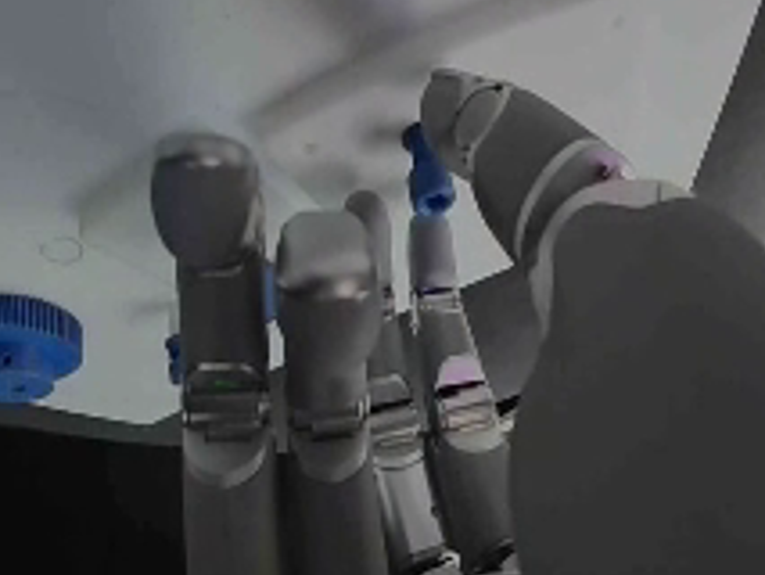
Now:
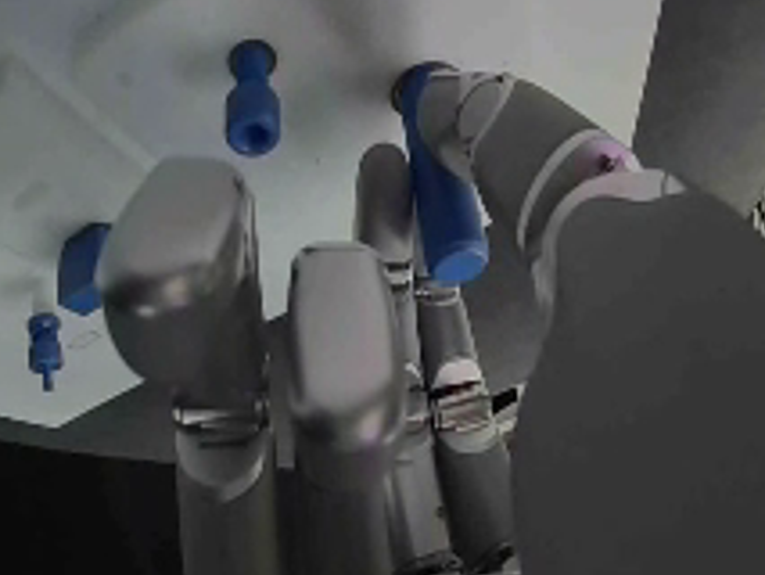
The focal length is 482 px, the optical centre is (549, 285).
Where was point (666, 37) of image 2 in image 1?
[733, 96]
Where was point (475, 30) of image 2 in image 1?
[595, 107]
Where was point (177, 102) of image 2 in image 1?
[344, 165]
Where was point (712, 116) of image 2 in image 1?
[763, 151]
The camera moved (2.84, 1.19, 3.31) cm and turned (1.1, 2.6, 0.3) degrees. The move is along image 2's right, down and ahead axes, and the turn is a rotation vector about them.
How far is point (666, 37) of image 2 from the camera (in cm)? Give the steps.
Same point in image 1: (733, 96)
Lens distortion: too large to triangulate
Depth ≈ 17.5 cm
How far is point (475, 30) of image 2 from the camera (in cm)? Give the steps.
Same point in image 1: (595, 107)
Lens distortion: too large to triangulate
Depth ≈ 12.6 cm
